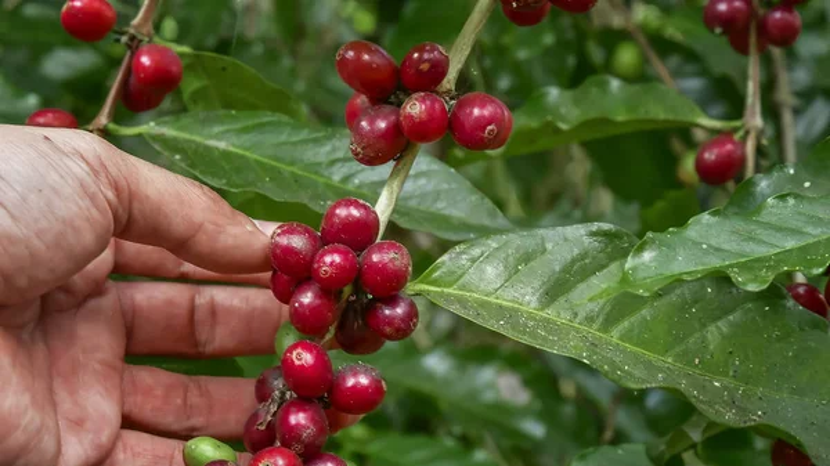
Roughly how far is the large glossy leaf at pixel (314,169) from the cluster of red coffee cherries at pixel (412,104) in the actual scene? 6.4 centimetres
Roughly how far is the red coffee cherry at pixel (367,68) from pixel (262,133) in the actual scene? 6.3 centimetres
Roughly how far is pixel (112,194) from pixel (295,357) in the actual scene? 6.9 centimetres
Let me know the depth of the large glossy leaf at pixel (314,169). 37.2 centimetres
